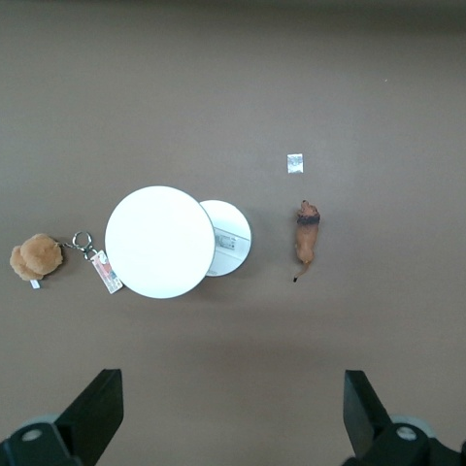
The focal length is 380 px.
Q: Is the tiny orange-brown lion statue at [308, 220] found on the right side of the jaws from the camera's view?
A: Yes.
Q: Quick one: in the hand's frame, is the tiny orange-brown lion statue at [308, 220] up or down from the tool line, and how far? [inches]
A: 2.1 inches up.
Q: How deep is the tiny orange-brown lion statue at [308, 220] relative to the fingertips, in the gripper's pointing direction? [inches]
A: 14.9 inches.
